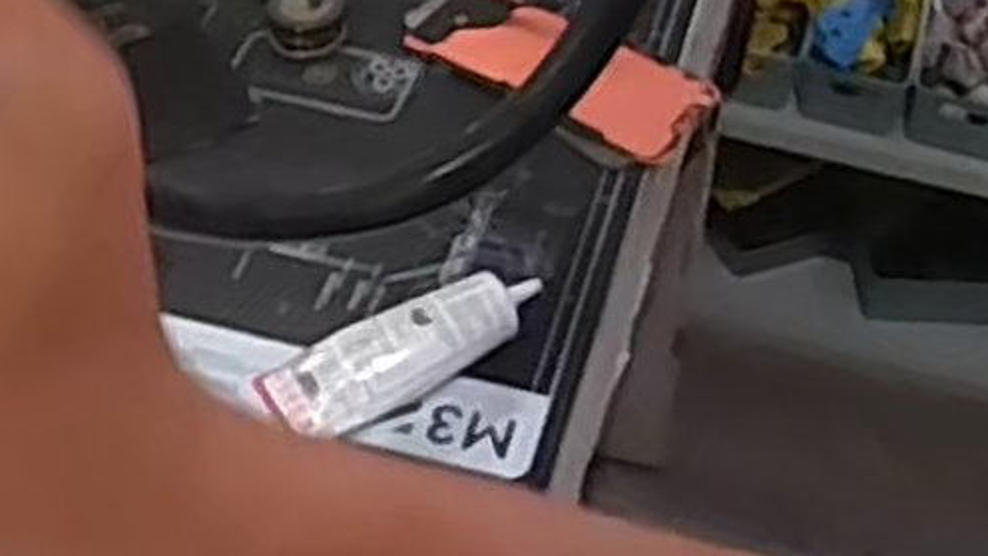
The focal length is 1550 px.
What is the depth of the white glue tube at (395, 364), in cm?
63.8
